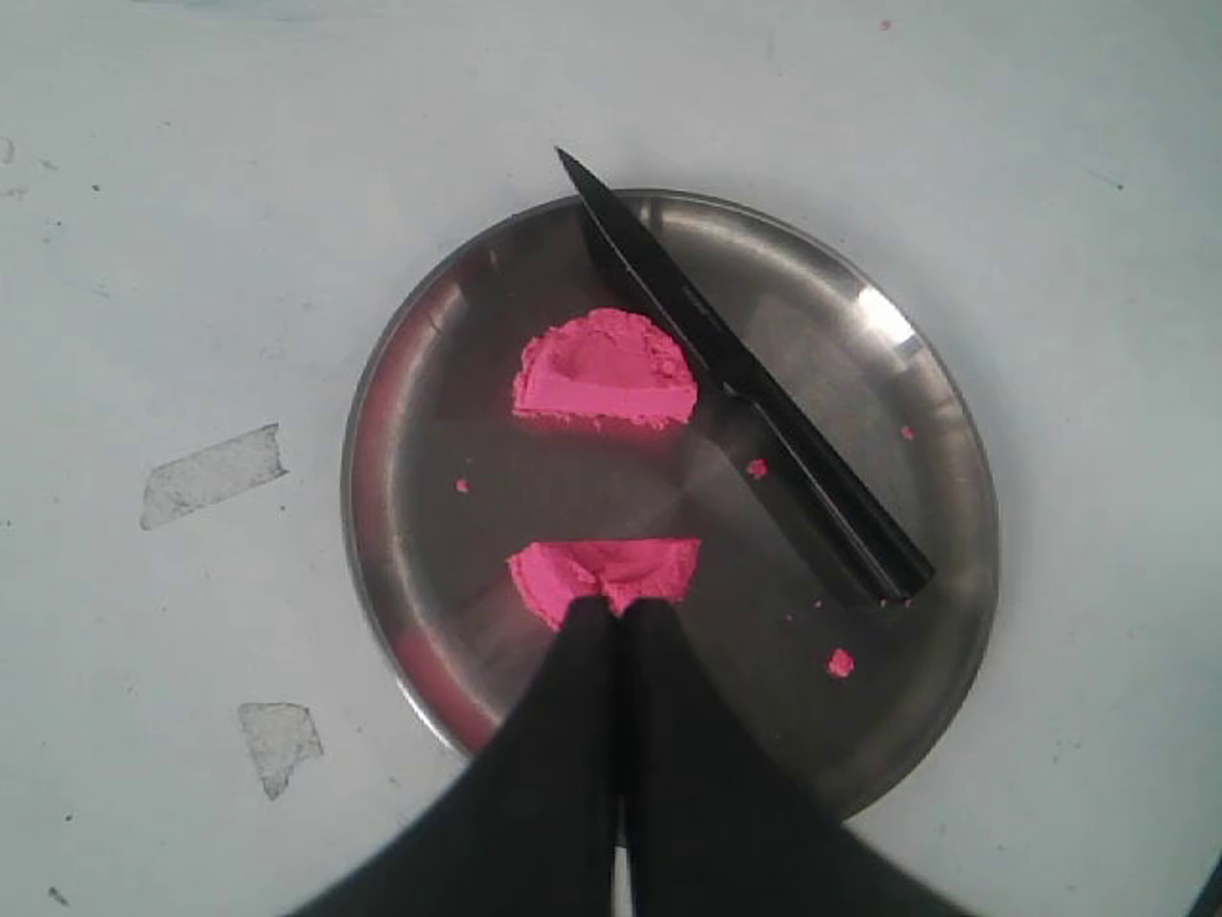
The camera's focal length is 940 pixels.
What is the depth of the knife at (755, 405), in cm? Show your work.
Real size ≈ 21.7 cm
Endpoints: (575, 188), (913, 595)
Apparent size = √((913 − 575)² + (595 − 188)²) = 529 px
Depth = focal length × real size ÷ apparent size = 940 × 21.7 ÷ 529 = 38.6 cm
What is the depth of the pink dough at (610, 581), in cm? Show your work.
Real size ≈ 6.5 cm
Endpoints: (515, 586), (693, 578)
Apparent size = √((693 − 515)² + (586 − 578)²) = 178 px
Depth = focal length × real size ÷ apparent size = 940 × 6.5 ÷ 178 = 34.3 cm
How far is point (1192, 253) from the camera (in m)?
0.489
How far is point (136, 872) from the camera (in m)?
0.290
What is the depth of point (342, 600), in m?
0.332
